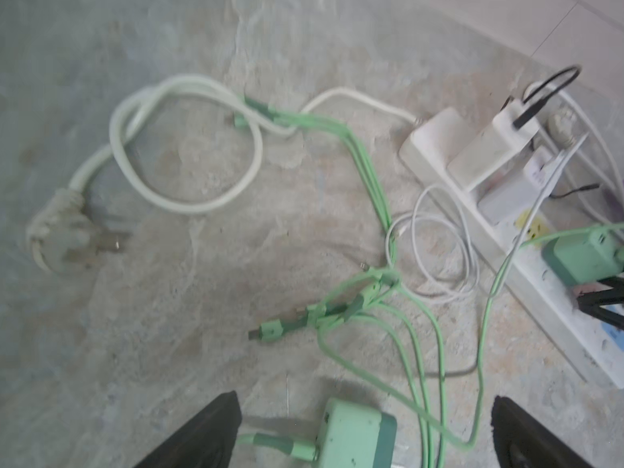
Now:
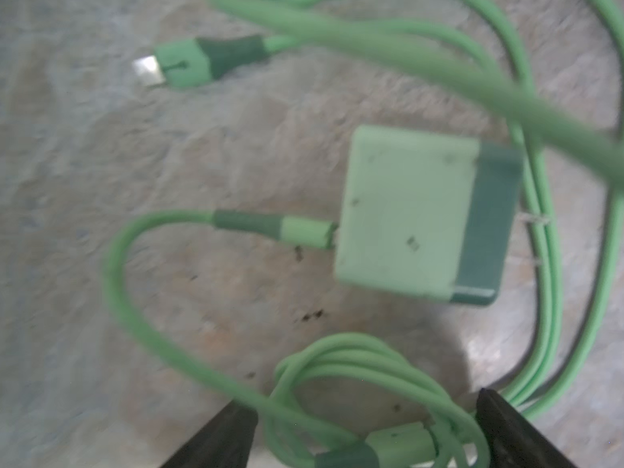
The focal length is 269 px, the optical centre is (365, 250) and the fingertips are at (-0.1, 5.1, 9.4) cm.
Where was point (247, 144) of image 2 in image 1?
[298, 379]
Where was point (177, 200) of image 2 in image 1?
[256, 409]
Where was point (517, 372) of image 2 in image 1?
out of view
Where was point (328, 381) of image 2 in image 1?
out of view
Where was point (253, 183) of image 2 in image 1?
[298, 401]
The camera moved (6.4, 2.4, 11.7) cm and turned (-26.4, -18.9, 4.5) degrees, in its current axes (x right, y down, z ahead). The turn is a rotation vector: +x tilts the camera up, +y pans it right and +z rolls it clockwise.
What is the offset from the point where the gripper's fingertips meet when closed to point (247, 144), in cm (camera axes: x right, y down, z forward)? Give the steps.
Same point in image 1: (298, 379)
Lens distortion: small
Corrected for the turn = (298, 379) rotated by (26.4, 18.9, -4.5) degrees = (396, 245)
Shift in x = 396 - 247 = 149 px
Pixels from centre = 396 - 365 = 31 px
Depth = (focal length · move right - pixels from centre · move ahead) / shift = (269 · 6.4 - 31 · 11.7) / 149 = (1721.6 - 362.7) / 149 = 1358.9 / 149 = 9.1 cm
Right of the camera ≈ -4.0 cm
Down from the camera ≈ -3.4 cm
Offset = (right, down, depth) - fingertips = (-4.0, -3.4, 9.1) - (-0.1, 5.1, 9.4) = (-3.9, -8.5, -0.3) cm
Is that point where the fingertips would close? no
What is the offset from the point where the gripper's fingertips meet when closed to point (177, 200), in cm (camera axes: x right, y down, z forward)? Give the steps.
Same point in image 1: (256, 409)
Lens distortion: small
Corrected for the turn = (256, 409) rotated by (26.4, 18.9, -4.5) degrees = (365, 267)
Shift in x = 365 - 177 = 188 px
Pixels from centre = 365 - 365 = 0 px
Depth = (focal length · move right - pixels from centre · move ahead) / shift = (269 · 6.4 - 0 · 11.7) / 188 = (1721.6 - 0) / 188 = 1721.6 / 188 = 9.2 cm
Right of the camera = (x - centre x) · depth / focal length = (177 - 365) · 9.2 / 269 = -6.4 cm
Down from the camera = (y - centre y) · depth / focal length = (200 - 250) · 9.2 / 269 = -1.7 cm
Offset = (right, down, depth) - fingertips = (-6.4, -1.7, 9.2) - (-0.1, 5.1, 9.4) = (-6.3, -6.8, -0.2) cm
Is that point where the fingertips would close? no
